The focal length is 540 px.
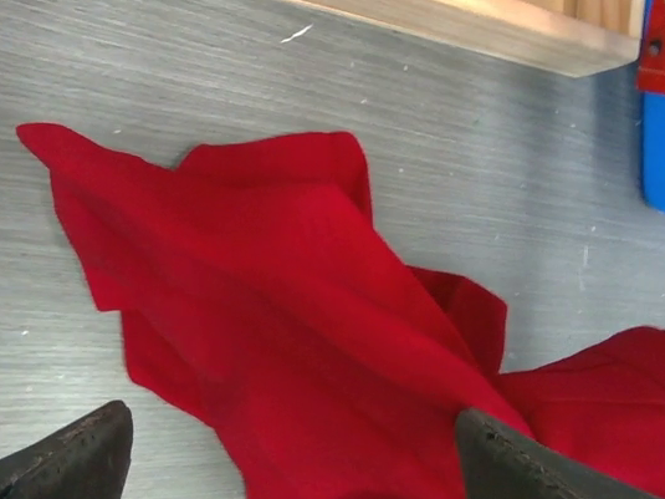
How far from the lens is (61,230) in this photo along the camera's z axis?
0.277 m

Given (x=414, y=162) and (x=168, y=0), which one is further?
(x=414, y=162)

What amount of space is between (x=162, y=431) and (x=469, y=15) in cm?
30.4

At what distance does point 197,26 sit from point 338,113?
0.099 m

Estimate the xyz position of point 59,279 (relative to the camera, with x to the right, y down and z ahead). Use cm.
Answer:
(-14.8, 1.6, 28.1)

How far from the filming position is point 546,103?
409 mm

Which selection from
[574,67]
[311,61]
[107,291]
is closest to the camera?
[107,291]

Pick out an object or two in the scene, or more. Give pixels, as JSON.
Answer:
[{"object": "skirt", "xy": [271, 294]}]

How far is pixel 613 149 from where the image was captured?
0.451 m

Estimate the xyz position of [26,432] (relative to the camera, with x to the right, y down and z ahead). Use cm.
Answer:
(-17.2, 10.2, 28.7)

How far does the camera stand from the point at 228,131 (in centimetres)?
31.0

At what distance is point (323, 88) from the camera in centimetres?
33.2

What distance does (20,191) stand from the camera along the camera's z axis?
264 mm

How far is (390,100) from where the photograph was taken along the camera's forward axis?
352 mm

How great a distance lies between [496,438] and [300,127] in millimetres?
259

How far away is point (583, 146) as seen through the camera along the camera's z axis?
435 millimetres

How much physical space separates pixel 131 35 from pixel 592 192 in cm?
37.0

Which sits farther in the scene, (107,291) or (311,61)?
(311,61)
